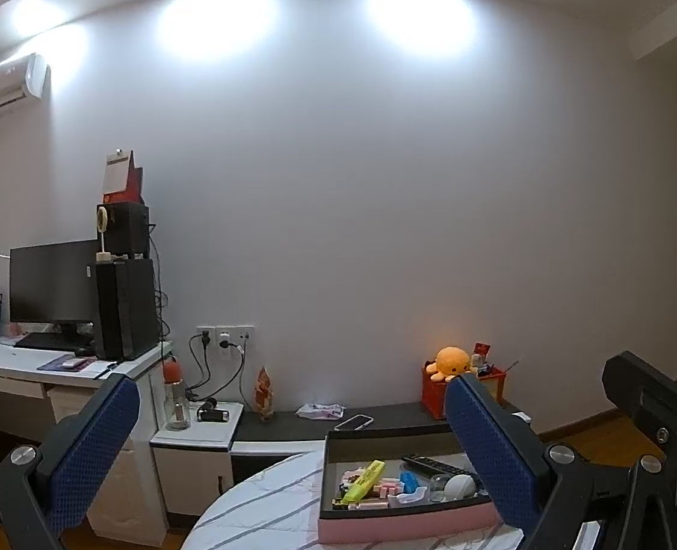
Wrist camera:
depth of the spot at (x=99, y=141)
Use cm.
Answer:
Its depth is about 141 cm.
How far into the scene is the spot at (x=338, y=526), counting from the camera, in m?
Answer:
About 0.39 m from the camera.
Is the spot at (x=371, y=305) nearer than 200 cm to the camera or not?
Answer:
yes
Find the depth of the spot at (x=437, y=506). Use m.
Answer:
It's roughly 0.39 m from the lens.
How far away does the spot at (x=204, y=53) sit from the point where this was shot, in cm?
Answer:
The spot at (x=204, y=53) sits about 145 cm away.
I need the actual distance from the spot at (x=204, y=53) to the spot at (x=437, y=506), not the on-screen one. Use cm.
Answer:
roughly 186 cm
